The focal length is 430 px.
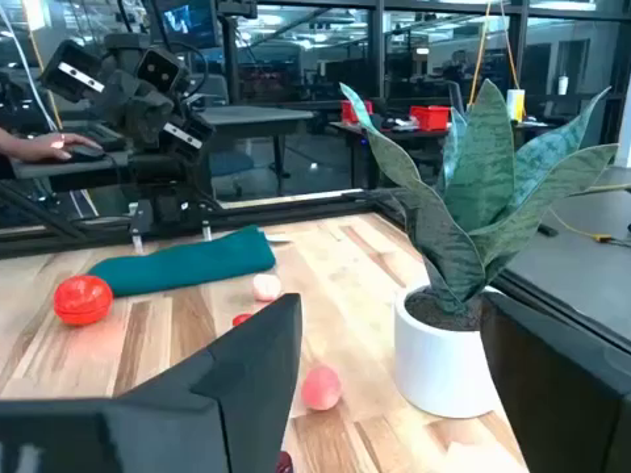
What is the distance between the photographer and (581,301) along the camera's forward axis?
2044 millimetres

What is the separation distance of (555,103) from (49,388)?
183.07 inches

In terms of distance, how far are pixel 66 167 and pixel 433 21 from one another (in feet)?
10.849

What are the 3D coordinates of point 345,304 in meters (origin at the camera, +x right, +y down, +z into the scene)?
(0.035, 0.077, 0.483)

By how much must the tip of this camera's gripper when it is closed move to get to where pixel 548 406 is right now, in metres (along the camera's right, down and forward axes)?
(0.020, 0.011, -0.036)

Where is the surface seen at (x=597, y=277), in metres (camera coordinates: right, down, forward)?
(1.601, 0.235, 2.269)

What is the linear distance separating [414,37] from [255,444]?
3.934m

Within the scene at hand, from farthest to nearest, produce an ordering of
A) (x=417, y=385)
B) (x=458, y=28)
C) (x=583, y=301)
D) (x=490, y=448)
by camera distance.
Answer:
(x=458, y=28)
(x=583, y=301)
(x=417, y=385)
(x=490, y=448)

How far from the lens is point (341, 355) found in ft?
1.296

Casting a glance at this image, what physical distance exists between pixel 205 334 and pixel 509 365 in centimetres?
39.4

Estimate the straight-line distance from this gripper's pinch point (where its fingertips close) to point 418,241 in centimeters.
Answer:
20.6

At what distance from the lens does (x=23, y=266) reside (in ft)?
2.082

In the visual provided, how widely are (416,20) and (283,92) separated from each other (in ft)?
4.162

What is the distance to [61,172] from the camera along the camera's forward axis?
1.106m

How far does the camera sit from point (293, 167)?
11.528 feet

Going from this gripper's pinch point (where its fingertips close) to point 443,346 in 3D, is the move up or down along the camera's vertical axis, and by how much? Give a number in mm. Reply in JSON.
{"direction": "down", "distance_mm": 59}

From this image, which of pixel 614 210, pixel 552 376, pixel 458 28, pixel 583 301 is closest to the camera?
pixel 552 376

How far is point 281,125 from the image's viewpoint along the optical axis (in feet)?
4.852

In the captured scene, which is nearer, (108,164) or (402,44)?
(108,164)

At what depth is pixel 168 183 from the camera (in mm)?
727

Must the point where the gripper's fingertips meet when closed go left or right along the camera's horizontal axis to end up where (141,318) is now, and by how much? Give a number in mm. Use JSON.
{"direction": "left", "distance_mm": 208}

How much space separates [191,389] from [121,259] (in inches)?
24.75

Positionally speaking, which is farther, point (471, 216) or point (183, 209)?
point (183, 209)

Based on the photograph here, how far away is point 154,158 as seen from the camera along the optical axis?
2.249 feet

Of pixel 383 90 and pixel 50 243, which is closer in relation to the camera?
pixel 50 243

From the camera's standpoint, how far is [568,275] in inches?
91.39

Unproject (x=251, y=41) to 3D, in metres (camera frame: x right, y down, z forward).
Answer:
(-0.483, -1.505, 3.339)
